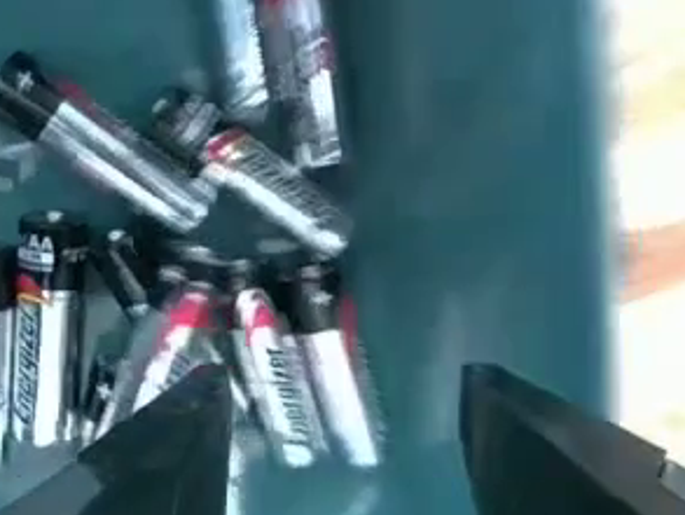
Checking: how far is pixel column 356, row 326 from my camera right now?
17.9cm
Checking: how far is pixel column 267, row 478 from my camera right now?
18.3cm
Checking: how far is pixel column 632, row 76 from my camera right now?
19.5cm
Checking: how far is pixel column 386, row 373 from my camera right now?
18.0cm
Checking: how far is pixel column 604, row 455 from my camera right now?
7.7cm
